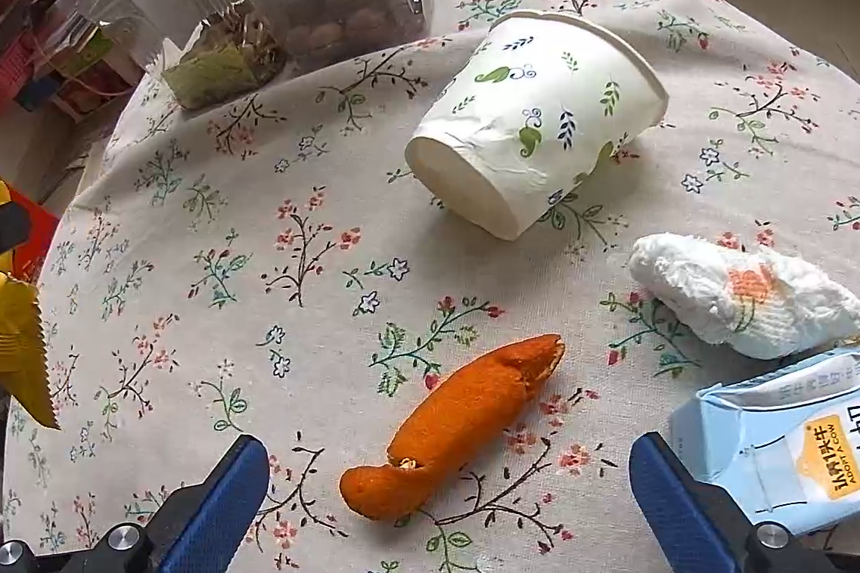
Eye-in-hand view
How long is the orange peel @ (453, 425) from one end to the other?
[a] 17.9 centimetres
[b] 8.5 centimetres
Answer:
[b]
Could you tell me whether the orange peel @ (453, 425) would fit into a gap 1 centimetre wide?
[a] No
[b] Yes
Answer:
[a]
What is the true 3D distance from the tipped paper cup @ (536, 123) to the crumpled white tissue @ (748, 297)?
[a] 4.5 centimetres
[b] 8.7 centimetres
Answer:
[b]
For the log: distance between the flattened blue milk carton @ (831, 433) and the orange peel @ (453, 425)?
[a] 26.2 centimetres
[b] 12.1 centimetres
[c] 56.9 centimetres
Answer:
[b]
